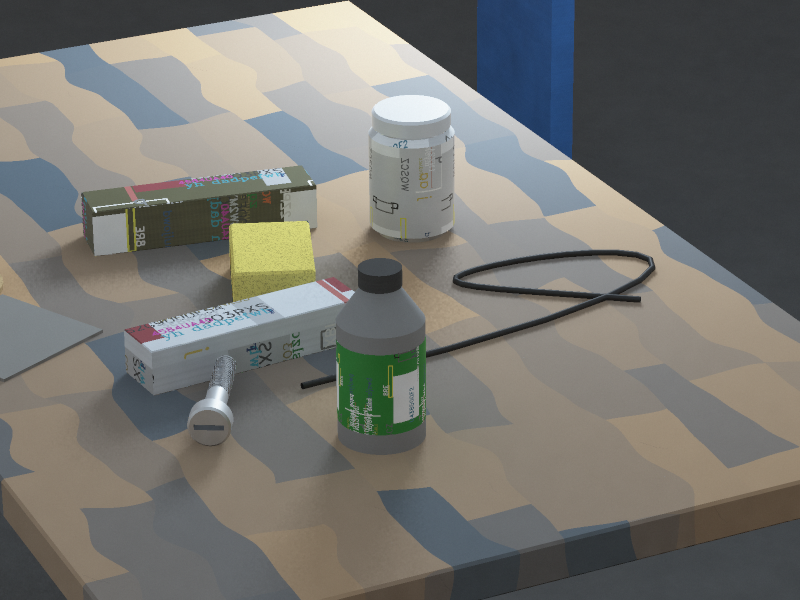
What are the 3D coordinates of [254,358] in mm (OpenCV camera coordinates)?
(-104, 42, 2258)

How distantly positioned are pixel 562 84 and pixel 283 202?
1.386 meters

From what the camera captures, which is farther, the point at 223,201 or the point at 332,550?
the point at 223,201

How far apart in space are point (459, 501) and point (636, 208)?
51.0 cm

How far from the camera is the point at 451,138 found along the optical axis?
8.015ft

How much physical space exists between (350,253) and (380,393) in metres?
0.341

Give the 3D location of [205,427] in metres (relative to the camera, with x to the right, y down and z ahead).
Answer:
(-0.133, 0.087, 2.151)

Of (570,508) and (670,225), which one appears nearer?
(570,508)

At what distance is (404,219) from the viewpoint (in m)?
2.450

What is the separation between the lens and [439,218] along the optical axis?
245.7 centimetres

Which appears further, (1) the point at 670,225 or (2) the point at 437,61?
(2) the point at 437,61

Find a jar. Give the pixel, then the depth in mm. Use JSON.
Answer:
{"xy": [411, 168], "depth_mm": 2431}

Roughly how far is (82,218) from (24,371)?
9.60 inches

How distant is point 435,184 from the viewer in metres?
2.442

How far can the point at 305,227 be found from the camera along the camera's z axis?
2.401m

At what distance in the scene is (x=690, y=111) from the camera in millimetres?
4442

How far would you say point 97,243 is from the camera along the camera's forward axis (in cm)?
244.0

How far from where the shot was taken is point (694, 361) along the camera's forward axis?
226.8cm
